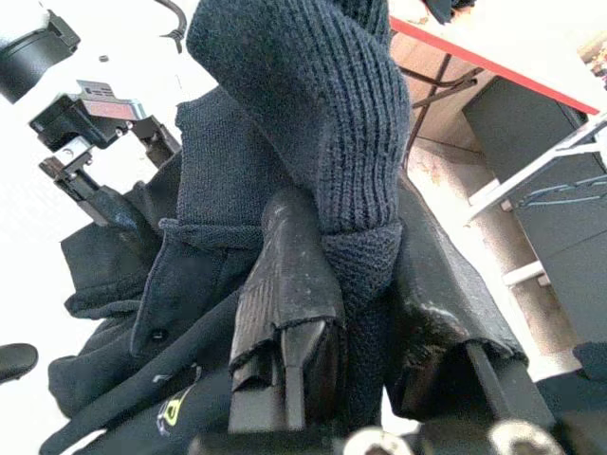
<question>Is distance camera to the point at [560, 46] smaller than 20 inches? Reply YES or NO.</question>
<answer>NO.</answer>
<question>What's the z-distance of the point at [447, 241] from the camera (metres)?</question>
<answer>0.066 metres.</answer>
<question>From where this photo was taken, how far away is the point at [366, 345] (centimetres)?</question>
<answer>6.4 centimetres.</answer>
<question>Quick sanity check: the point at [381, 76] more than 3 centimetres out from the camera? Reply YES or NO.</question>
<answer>YES.</answer>
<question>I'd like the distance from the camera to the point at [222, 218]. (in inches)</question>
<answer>4.8 inches.</answer>
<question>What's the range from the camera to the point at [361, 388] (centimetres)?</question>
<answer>6.6 centimetres.</answer>
